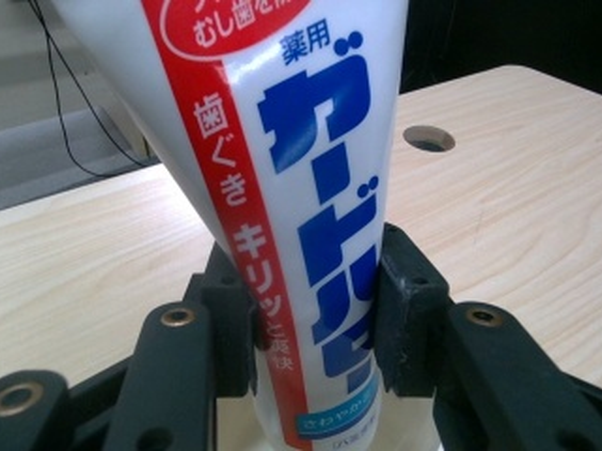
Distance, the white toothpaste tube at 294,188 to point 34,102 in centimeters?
130.1
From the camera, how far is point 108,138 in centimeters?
129.8
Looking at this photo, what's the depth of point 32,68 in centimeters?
103.0
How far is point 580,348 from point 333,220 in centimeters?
24.3
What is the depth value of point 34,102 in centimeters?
107.9
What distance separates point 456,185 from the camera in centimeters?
35.5
